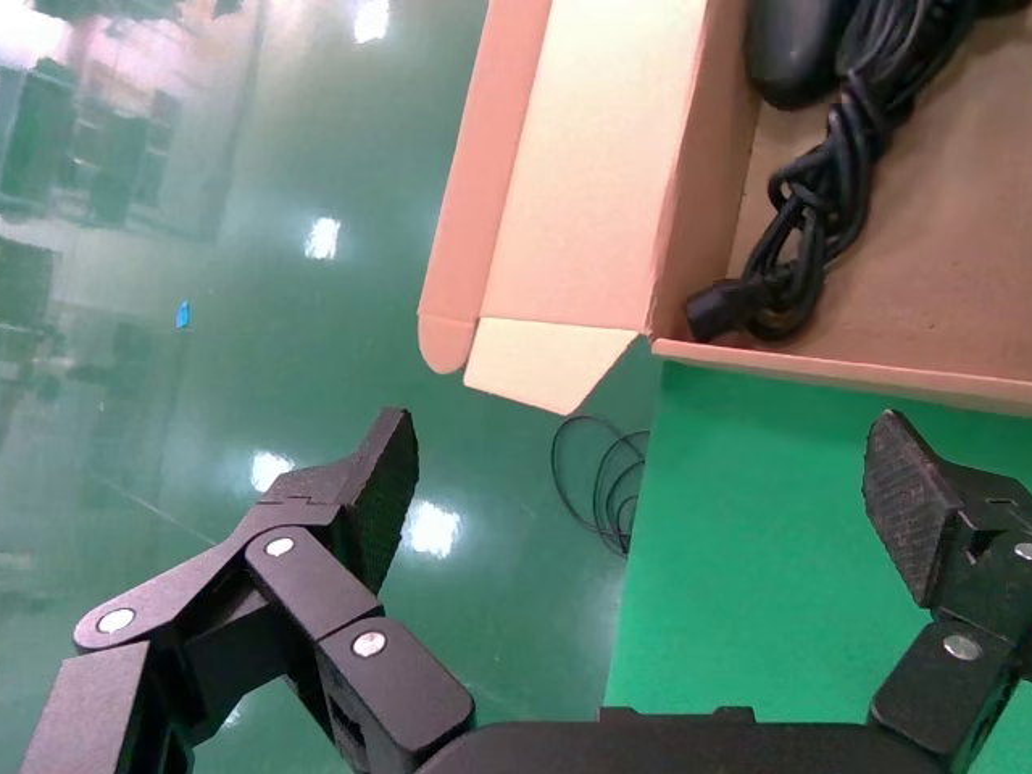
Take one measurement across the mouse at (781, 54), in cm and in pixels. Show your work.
Real size ≈ 4.0 cm
Edge pixels: (745, 54), (834, 54)
Size in the image = 834 - 745 = 89 px
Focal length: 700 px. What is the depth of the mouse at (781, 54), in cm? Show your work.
Depth = focal length · real size / size in the image = 700 · 4.0 / 89 = 31.5 cm
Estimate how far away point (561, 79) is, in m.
0.423
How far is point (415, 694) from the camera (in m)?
0.079
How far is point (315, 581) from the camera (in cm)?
9.8
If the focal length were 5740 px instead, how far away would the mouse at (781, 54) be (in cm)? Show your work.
Depth = focal length · real size / size in the image = 5740 · 4.0 / 89 = 258.0 cm
